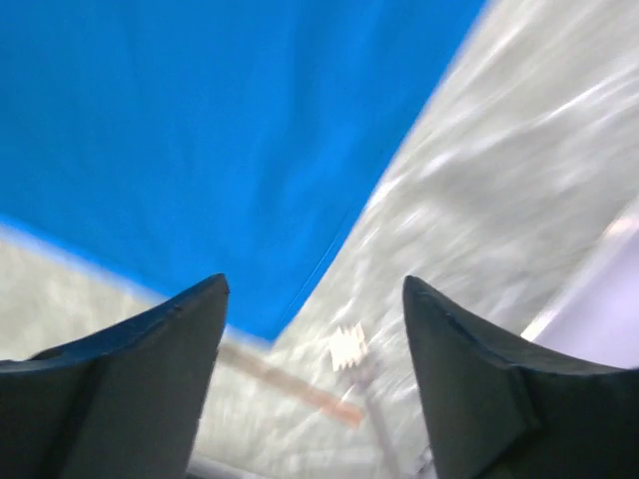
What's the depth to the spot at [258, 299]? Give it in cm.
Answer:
31.8 cm.
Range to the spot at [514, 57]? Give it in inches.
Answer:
9.9 in.
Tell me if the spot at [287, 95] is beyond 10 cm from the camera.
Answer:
Yes.
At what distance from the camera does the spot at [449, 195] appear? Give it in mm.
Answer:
288 mm.
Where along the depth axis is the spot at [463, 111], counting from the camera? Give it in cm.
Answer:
26.5 cm.
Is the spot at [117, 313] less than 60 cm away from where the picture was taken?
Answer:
Yes.
